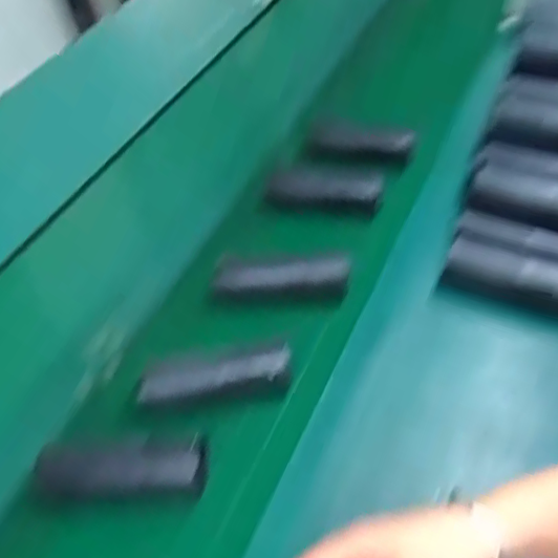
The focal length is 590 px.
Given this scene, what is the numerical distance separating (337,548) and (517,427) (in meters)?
0.34

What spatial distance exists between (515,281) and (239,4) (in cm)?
119.5

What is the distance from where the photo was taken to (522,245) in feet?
2.30

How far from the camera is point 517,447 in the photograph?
1.991 feet

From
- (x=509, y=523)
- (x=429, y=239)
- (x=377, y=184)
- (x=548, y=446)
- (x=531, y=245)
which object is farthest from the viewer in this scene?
(x=377, y=184)

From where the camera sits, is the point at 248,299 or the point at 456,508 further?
the point at 248,299

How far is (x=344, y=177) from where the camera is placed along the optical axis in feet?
2.93

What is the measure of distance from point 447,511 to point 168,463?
303 millimetres

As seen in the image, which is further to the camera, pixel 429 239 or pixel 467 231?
pixel 429 239

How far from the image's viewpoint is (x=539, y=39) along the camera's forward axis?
757 mm

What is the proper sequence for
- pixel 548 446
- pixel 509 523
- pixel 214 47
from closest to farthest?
pixel 509 523, pixel 548 446, pixel 214 47

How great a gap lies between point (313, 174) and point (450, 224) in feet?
0.75

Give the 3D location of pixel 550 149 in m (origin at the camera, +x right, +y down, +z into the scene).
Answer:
(0.336, -0.160, 0.728)

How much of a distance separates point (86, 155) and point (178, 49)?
1.494 ft

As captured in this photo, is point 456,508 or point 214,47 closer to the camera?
point 456,508

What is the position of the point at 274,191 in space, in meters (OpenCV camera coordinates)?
(-0.007, -0.135, 0.909)

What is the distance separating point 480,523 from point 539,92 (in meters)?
0.60

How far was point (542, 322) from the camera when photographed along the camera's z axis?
2.250 ft

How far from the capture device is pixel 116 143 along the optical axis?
1863mm

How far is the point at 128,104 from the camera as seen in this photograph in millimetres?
1788

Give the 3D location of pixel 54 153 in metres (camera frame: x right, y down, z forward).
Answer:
(-0.698, -0.389, 1.823)

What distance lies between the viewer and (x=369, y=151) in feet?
3.00

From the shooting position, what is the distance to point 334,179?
0.89 meters
